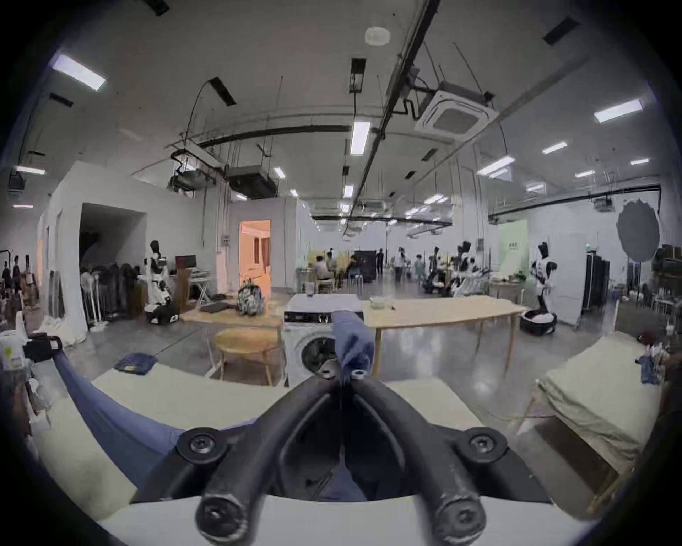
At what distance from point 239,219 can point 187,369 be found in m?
5.51

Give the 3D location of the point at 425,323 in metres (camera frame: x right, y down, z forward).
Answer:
(0.644, 0.381, 1.423)

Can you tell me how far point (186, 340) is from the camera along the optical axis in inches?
93.34

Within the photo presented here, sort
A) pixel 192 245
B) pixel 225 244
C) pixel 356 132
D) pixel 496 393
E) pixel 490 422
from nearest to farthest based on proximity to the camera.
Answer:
pixel 490 422
pixel 496 393
pixel 356 132
pixel 192 245
pixel 225 244

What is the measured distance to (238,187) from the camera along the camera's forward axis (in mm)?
4908

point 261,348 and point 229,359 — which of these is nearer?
point 261,348

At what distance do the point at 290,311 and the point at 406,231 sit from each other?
7239mm

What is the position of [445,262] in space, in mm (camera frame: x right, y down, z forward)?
(3495, -346, 6185)

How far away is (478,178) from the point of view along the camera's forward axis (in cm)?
530.5

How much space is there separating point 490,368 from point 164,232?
23.271 feet

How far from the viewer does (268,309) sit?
1.76m

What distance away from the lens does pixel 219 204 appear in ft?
17.51

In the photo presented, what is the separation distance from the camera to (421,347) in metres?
2.66

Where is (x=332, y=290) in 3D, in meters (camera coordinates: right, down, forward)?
(-0.276, 0.534, 6.314)

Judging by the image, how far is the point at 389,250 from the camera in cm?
768.1

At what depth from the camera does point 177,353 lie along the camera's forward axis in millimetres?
1961

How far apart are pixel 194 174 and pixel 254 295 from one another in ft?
15.82

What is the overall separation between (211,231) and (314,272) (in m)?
3.52

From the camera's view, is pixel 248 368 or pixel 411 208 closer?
pixel 248 368

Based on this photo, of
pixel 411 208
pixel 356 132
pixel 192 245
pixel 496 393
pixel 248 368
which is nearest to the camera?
pixel 496 393

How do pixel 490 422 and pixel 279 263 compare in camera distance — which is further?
pixel 279 263

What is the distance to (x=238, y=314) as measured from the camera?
1.59m

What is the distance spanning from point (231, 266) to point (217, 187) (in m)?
2.63
